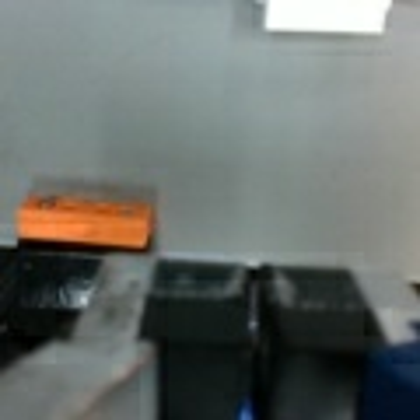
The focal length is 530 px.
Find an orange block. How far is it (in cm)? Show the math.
Location: (57, 218)
Edge pixels: (18, 215), (151, 227)
Size in pixels = sqrt((151 - 18)^2 + (227 - 215)^2) = 134 px
True size: about 5.8 cm
Distance = focal length * true size / size in pixels = 530 * 5.8 / 134 = 22.9 cm
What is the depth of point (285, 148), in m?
0.233
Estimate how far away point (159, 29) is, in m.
0.215
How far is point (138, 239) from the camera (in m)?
0.239
